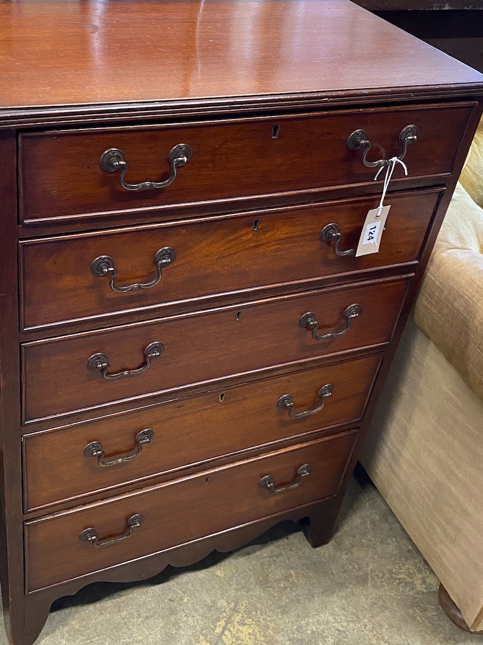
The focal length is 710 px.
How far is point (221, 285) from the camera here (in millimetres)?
957

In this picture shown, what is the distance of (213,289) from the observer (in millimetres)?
955

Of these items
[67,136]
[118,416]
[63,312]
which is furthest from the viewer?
[118,416]

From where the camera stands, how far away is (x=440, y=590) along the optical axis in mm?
1472

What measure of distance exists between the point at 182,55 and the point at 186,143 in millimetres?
149

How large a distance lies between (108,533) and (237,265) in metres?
0.53

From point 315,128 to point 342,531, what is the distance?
3.24ft

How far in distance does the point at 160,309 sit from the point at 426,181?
427 mm

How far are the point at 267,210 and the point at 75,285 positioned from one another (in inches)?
10.4

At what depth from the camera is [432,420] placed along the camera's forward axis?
1.39 m

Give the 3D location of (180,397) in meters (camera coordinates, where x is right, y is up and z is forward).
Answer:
(-0.09, -0.11, 1.06)

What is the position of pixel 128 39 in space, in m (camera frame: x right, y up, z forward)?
(-0.14, 0.36, 0.88)

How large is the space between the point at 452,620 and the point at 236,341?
0.79 meters

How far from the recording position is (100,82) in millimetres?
754

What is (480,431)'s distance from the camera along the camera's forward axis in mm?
1270

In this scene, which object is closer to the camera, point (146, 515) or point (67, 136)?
point (67, 136)

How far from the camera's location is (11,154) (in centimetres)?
70

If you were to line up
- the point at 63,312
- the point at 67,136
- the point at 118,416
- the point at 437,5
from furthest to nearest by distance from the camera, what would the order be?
1. the point at 437,5
2. the point at 118,416
3. the point at 63,312
4. the point at 67,136

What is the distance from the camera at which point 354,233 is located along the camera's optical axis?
3.34 feet

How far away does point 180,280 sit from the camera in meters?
0.92

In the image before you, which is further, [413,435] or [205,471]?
[413,435]

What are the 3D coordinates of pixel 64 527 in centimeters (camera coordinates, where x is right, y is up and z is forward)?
(-28, -32, 112)

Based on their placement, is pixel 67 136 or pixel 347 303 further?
pixel 347 303
